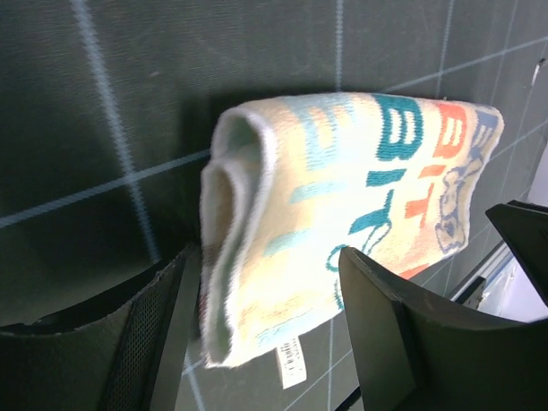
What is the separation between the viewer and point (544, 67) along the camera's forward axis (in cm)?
37.5

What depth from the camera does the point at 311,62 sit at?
15.8 cm

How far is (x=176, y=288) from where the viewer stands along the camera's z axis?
0.115m

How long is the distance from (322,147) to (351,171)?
1.10 inches

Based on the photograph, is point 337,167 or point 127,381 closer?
point 127,381

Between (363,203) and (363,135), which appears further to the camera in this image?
(363,203)

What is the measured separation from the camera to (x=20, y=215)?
0.105 m

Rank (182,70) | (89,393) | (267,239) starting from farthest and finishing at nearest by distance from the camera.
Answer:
1. (267,239)
2. (182,70)
3. (89,393)

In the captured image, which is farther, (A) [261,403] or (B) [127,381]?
(A) [261,403]

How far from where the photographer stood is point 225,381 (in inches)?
7.94

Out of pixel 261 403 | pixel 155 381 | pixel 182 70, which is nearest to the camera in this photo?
pixel 155 381

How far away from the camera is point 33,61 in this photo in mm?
94

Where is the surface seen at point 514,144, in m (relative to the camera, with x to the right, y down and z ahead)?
(0.279, -0.071, 0.403)

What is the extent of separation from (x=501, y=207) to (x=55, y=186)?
0.282 metres

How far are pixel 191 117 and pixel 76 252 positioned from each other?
0.062 metres

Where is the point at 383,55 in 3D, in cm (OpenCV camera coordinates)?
(6.0, -8.1, 19.0)

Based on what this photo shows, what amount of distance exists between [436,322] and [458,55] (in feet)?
0.795

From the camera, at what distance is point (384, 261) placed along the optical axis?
9.40 inches

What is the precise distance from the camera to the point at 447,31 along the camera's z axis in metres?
0.223

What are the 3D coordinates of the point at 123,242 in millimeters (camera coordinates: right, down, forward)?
(-56, 14, 130)

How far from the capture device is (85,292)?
0.127 metres

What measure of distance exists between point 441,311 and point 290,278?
102 mm
